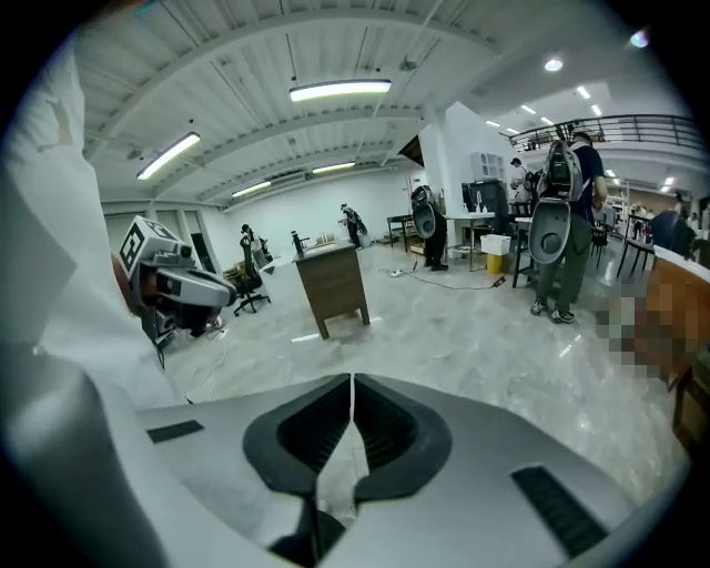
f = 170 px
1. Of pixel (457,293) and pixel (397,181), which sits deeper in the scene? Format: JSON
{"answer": "pixel (397,181)"}
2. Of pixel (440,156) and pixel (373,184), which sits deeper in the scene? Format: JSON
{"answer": "pixel (373,184)"}
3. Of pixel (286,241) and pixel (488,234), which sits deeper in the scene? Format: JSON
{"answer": "pixel (286,241)"}
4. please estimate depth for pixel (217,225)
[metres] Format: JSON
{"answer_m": 3.61}
